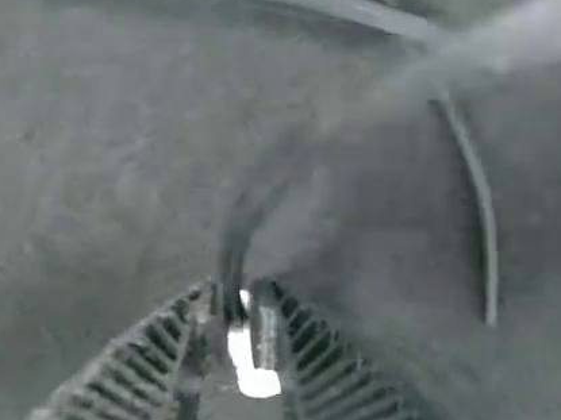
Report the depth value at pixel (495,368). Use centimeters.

16.2

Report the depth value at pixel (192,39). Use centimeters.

13.3

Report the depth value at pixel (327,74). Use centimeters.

13.5

